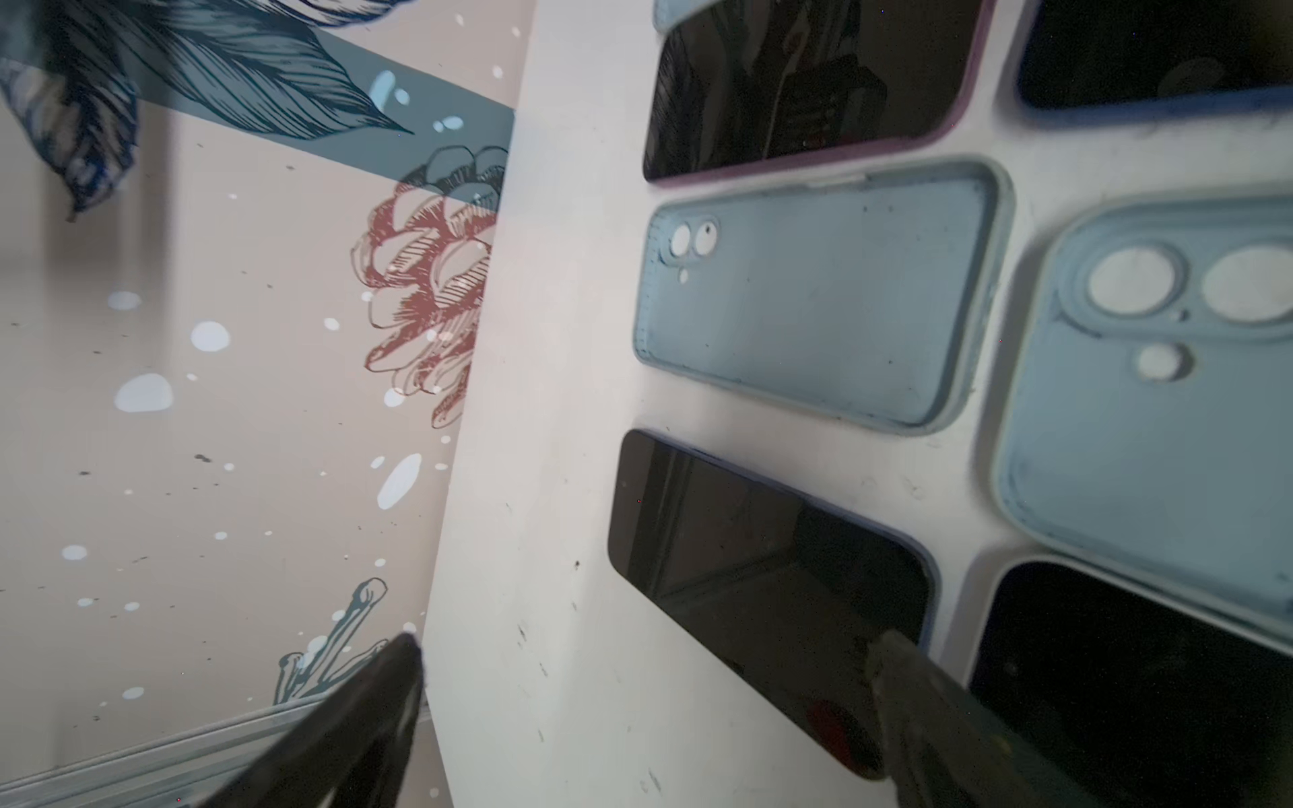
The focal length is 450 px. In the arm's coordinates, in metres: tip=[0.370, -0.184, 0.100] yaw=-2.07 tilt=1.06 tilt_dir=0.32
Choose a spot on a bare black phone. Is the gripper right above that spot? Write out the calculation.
Bare black phone: pixel (761, 581)
Where the gripper would land: (850, 590)
Offset right in the picture ≈ -0.034 m
Offset up in the picture ≈ -0.003 m
Picture right, in the arm's axes = (cos(yaw), sin(yaw)) = (cos(-2.07), sin(-2.07)) = (-0.479, -0.878)
Picture up, in the arm's axes = (-sin(yaw), cos(yaw)) = (0.878, -0.479)
Move = offset right × picture right + offset up × picture up = -0.034 × (-0.479, -0.878) + (-0.003) × (0.878, -0.479) = (0.014, 0.031) m
New position = tip + move = (0.370, -0.184) + (0.014, 0.031) = (0.384, -0.153) m
Length of the move = √(0.014² + 0.031²) = 0.034 m
Lined up (within 0.02 m)? 0.034 ≥ 0.02, so no
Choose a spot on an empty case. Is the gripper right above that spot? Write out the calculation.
Empty case: pixel (818, 301)
Where the gripper would land: (850, 590)
Offset right in the picture ≈ -0.005 m
Offset up in the picture ≈ 0.092 m
Picture right, in the arm's axes = (cos(yaw), sin(yaw)) = (cos(-2.07), sin(-2.07)) = (-0.479, -0.878)
Picture up, in the arm's axes = (-sin(yaw), cos(yaw)) = (0.878, -0.479)
Move = offset right × picture right + offset up × picture up = -0.005 × (-0.479, -0.878) + 0.092 × (0.878, -0.479) = (0.083, -0.040) m
New position = tip + move = (0.370, -0.184) + (0.083, -0.040) = (0.453, -0.224) m
Length of the move = √(0.083² + (-0.040)²) = 0.092 m
Lined up (within 0.02 m)? 0.092 ≥ 0.02, so no
